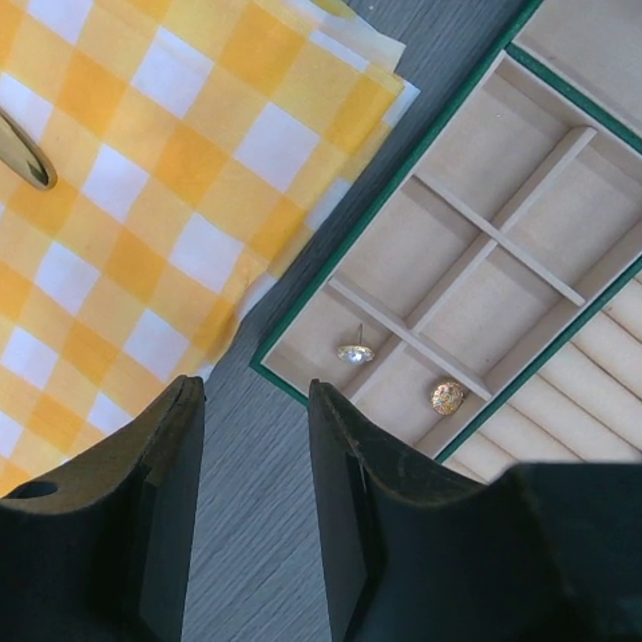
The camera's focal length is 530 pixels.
left or right to line up w/ the yellow checked cloth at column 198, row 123? Left.
The green jewelry box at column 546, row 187 right of the gripper? Yes or no? Yes.
how much further forward from fingertips to the yellow checked cloth 11.2 centimeters.
